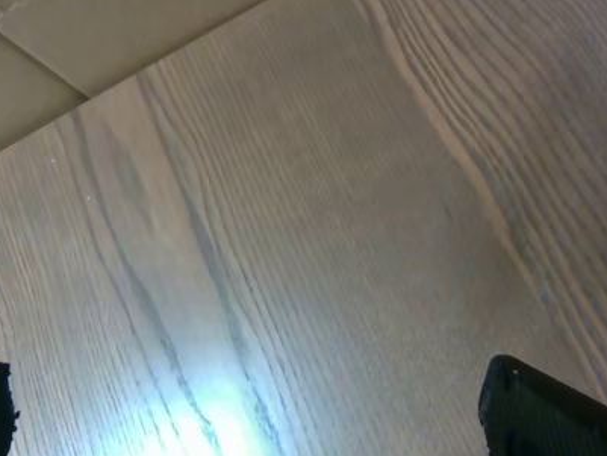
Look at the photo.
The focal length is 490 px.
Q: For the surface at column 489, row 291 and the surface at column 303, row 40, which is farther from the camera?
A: the surface at column 303, row 40
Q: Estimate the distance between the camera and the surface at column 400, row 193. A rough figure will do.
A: 36cm
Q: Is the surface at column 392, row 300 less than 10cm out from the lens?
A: no
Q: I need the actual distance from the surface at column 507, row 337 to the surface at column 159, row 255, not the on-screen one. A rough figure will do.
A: 25cm
